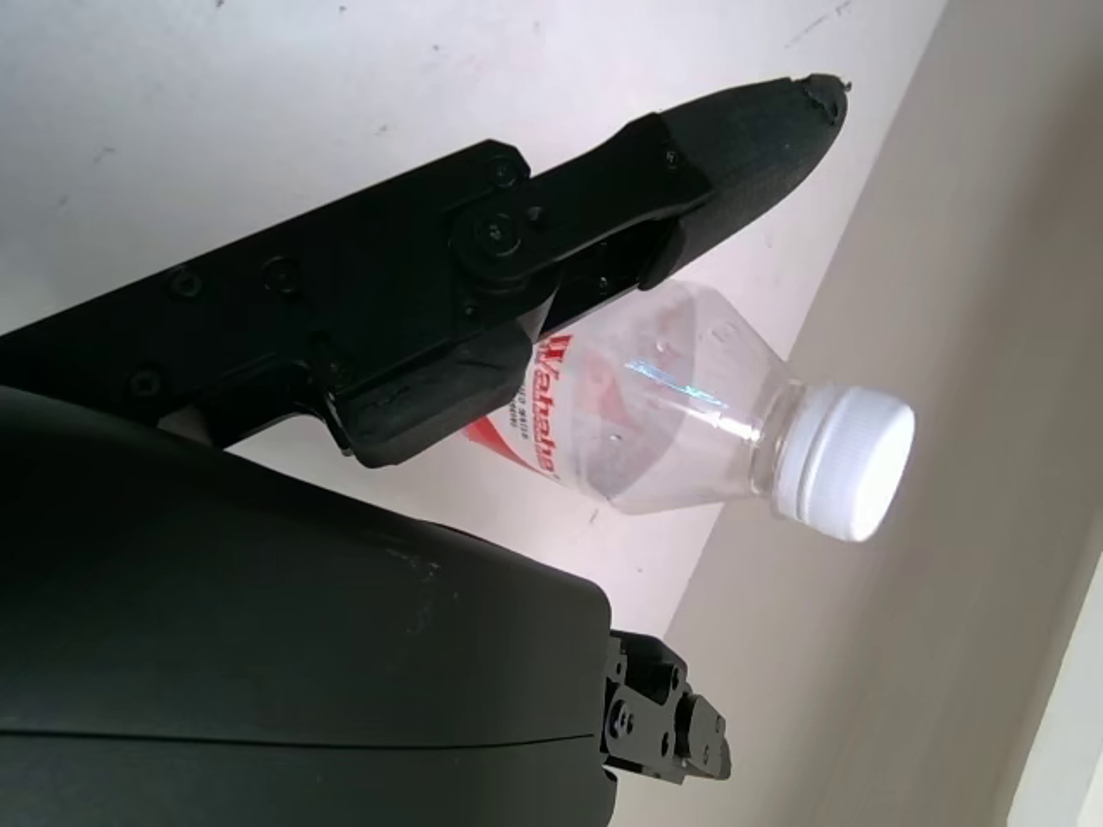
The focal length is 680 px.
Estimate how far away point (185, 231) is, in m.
0.188
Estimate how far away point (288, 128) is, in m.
0.201
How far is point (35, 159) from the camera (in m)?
0.157
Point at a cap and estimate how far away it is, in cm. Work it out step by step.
Pixel: (848, 440)
Edges: (819, 530), (866, 388)
Apparent size = sqrt((866 - 819)^2 + (530 - 388)^2) = 150 px
Real size ≈ 3.2 cm
Distance = focal length * real size / apparent size = 680 * 3.2 / 150 = 14.5 cm
